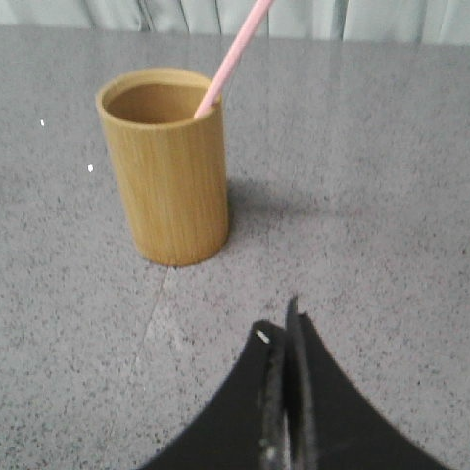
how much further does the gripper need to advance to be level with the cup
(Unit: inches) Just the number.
8.2

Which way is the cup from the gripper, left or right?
left

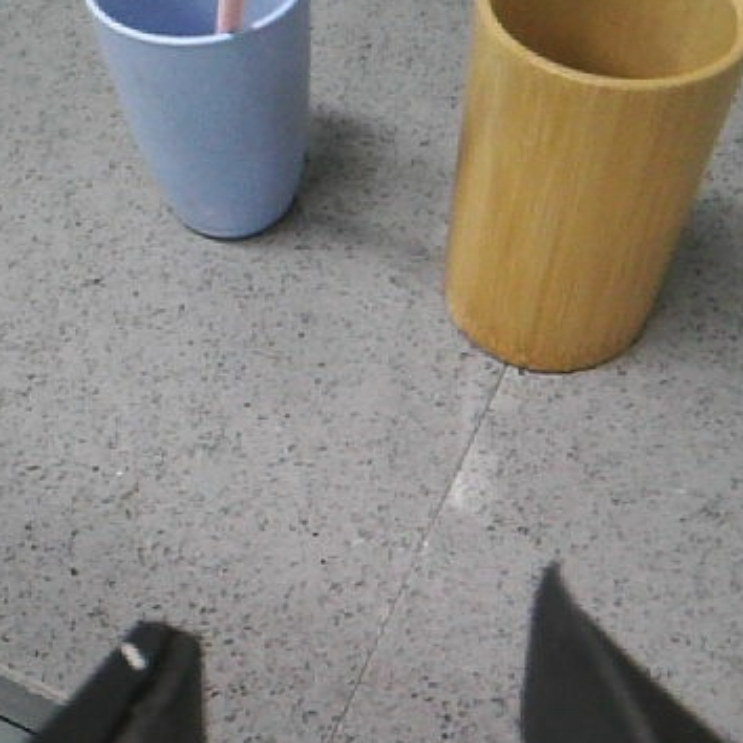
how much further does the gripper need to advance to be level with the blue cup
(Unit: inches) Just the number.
10.7

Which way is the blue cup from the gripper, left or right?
left

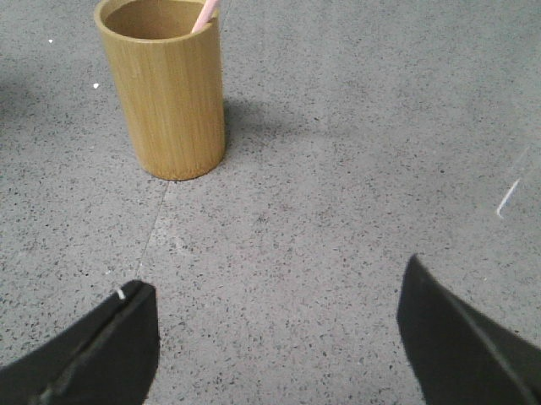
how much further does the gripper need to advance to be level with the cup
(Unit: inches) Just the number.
7.4

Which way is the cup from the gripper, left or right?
left

